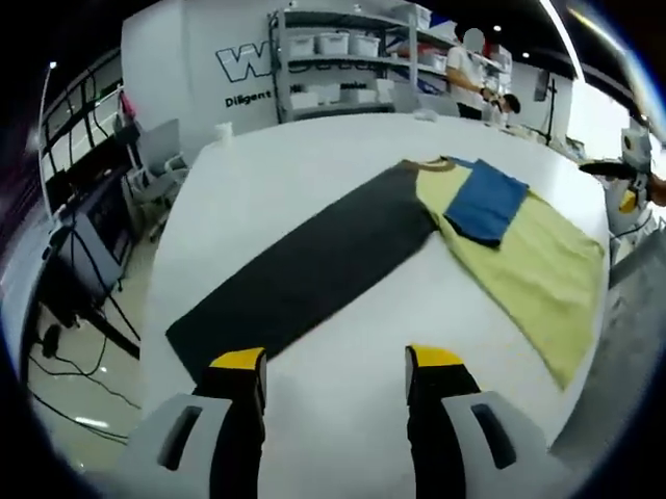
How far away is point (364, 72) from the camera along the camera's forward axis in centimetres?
221.9

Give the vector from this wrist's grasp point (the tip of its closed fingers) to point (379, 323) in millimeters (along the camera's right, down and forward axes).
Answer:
(36, 8, 42)

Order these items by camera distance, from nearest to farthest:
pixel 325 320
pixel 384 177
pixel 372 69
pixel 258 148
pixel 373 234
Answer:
1. pixel 325 320
2. pixel 373 234
3. pixel 384 177
4. pixel 258 148
5. pixel 372 69

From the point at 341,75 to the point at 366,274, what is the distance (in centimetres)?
294.4

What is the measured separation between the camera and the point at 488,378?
0.117 meters

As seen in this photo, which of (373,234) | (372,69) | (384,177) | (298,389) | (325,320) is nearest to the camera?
(298,389)

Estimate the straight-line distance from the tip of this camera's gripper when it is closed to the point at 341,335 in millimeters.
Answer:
40

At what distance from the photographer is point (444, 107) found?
1.237 meters

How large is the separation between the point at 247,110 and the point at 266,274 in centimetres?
257.2

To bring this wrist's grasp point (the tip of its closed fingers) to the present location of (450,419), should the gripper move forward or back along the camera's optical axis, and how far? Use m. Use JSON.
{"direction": "back", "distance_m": 0.079}

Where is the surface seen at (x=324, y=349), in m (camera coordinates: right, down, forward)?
(-0.010, 0.074, 0.152)

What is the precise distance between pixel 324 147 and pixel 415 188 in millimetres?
298

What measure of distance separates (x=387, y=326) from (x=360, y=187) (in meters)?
0.231

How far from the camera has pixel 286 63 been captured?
4.588 ft

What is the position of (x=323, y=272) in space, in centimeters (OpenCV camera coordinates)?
(-1.4, 2.2, 20.8)

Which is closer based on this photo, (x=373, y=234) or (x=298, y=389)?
(x=298, y=389)

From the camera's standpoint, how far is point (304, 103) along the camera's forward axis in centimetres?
175.9

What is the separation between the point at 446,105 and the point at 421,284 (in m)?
1.688

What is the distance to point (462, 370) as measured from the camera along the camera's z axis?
72 mm

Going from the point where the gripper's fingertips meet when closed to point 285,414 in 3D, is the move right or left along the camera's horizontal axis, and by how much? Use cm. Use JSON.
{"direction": "left", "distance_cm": 3.2}

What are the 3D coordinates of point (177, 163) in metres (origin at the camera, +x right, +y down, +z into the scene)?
(-1.359, -0.727, 1.410)

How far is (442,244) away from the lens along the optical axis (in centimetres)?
23.1

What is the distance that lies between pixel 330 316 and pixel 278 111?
2681mm

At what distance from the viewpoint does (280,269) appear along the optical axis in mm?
214

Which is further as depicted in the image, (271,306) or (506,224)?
(506,224)

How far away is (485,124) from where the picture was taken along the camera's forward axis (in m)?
1.142
